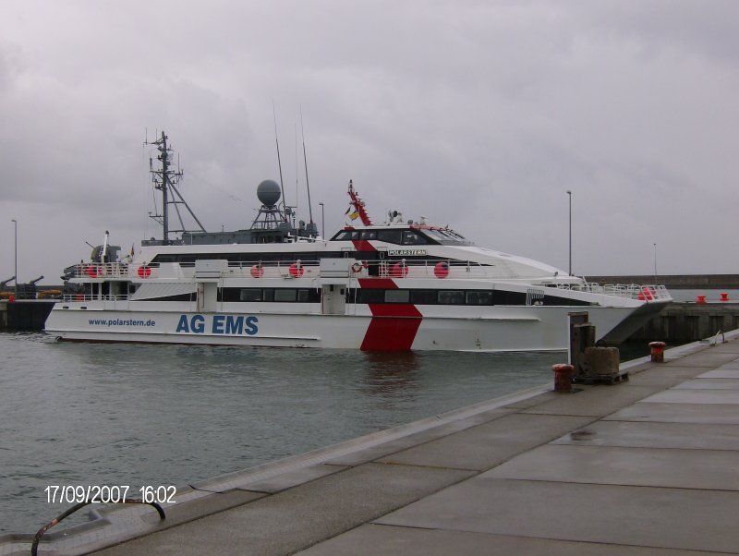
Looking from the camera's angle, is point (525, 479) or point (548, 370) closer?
point (525, 479)

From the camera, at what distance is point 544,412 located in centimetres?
1098

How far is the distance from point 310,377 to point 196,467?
10.8m

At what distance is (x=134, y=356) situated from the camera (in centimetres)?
2906

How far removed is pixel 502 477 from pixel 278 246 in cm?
2482

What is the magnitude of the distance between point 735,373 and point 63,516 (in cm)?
1361

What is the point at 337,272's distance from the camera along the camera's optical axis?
28.8 m

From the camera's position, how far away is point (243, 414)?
16594mm

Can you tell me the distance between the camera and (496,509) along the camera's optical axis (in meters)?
6.21

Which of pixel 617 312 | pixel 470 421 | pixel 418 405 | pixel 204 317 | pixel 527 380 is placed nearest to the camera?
pixel 470 421

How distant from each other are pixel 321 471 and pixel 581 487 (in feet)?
8.20

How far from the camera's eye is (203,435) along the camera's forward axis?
14.3 metres

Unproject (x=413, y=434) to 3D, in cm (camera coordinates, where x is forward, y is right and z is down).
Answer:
(959, 55, 194)

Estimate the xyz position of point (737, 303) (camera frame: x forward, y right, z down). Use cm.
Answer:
(3856, 1838, 127)

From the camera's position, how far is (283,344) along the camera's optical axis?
29.9 m

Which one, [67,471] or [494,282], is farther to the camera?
[494,282]

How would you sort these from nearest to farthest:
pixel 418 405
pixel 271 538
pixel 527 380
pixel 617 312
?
pixel 271 538 < pixel 418 405 < pixel 527 380 < pixel 617 312

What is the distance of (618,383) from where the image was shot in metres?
13.7

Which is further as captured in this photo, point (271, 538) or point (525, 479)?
point (525, 479)

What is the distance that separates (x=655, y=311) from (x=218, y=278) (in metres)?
16.8

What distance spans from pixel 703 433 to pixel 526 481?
3.31 meters

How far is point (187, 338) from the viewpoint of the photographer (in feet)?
104

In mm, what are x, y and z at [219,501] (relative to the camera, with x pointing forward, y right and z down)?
(6688, -1300, 1932)
